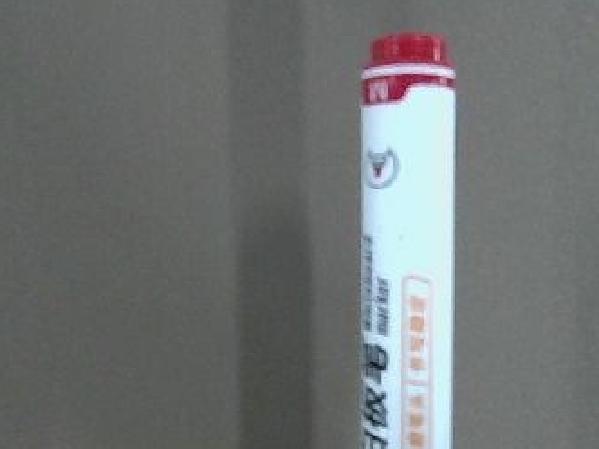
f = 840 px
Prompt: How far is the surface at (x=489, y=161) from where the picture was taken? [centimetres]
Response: 19.9

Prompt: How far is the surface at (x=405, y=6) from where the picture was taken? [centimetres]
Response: 20.1

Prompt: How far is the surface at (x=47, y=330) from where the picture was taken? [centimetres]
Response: 19.8

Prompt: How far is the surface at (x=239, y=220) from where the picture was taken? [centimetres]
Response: 19.9

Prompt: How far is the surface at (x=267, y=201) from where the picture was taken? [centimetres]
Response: 19.9

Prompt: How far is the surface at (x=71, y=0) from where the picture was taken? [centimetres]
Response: 20.2

